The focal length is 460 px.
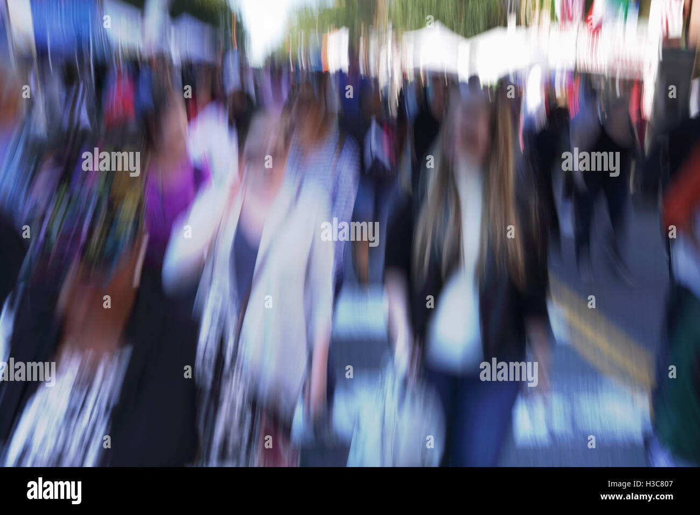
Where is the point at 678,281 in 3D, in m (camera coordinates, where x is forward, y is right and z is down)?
(1.63, 1.16, 0.08)

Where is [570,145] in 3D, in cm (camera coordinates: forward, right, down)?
(160, 76, -39)

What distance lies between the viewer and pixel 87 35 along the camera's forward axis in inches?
61.8

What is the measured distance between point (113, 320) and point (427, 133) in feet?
4.16

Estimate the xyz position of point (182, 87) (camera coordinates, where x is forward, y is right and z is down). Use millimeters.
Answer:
(1585, -575, -584)

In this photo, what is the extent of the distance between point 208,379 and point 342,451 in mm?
530

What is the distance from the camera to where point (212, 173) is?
1607mm

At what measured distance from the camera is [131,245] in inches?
63.1

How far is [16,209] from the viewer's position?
62.8 inches

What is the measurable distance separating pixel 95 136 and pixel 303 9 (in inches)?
33.0

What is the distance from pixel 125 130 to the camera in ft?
5.24

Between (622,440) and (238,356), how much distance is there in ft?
4.51

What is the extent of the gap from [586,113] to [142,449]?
193 cm

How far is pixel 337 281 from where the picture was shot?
1.61 m

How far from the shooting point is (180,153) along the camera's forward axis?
1.61 m

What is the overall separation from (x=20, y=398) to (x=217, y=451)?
0.71 metres

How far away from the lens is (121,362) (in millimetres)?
1605

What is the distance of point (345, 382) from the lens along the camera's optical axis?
1.60 meters
